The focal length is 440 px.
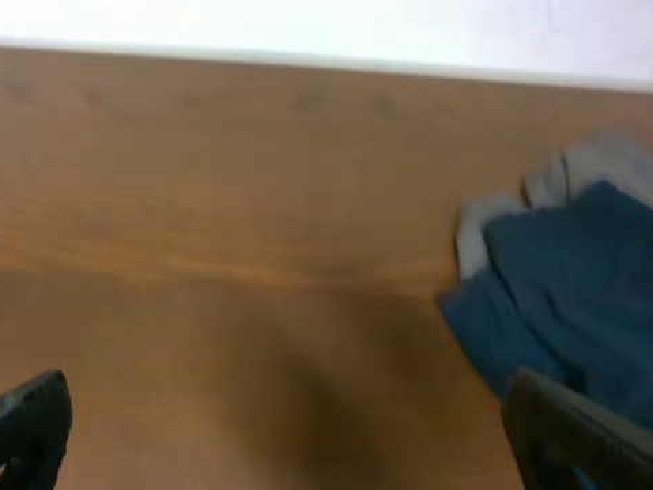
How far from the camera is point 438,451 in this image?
27.9 centimetres

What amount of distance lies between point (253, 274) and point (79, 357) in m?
0.136

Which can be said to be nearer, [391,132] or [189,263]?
[189,263]

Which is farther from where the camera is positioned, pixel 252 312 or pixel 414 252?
pixel 414 252

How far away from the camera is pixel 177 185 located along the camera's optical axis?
1.301ft

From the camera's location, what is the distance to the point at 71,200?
369mm

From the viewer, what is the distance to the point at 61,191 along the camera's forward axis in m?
0.375

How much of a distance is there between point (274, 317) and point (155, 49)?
409 mm

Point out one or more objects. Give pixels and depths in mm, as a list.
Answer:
- navy cloth (614,313): 331 mm

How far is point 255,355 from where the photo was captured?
302mm

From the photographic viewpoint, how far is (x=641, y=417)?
0.290 m

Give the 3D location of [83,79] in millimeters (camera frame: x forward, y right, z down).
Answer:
(489, -284, -194)

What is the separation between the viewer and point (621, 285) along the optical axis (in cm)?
34.3

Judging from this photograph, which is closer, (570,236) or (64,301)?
(64,301)

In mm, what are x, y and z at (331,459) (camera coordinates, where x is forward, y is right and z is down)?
(266, 2, 129)

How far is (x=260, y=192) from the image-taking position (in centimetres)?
40.3

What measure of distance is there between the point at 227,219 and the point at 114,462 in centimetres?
20.2

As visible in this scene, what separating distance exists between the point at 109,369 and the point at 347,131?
329 mm
